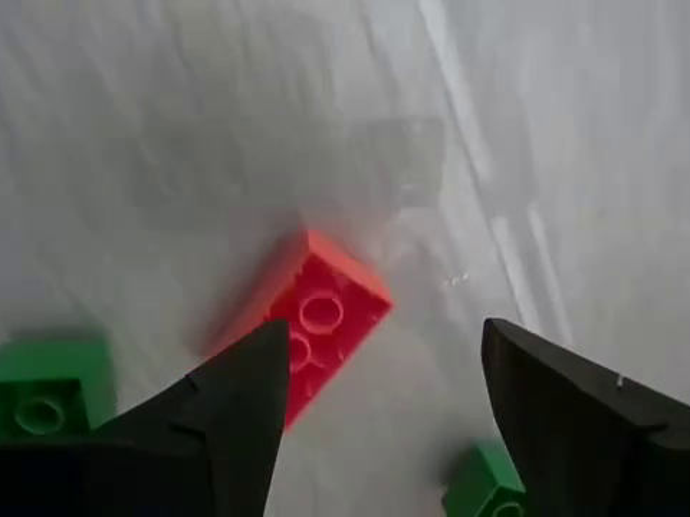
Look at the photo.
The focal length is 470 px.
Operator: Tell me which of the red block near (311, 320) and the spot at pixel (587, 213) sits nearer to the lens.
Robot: red block near (311, 320)
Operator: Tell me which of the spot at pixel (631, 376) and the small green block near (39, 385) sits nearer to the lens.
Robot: small green block near (39, 385)
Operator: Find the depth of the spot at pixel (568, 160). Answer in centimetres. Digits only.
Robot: 15.5
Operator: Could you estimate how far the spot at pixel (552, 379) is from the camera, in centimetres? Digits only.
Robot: 7.7
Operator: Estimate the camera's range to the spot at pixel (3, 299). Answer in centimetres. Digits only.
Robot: 14.8
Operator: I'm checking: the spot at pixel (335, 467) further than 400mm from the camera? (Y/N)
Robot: N
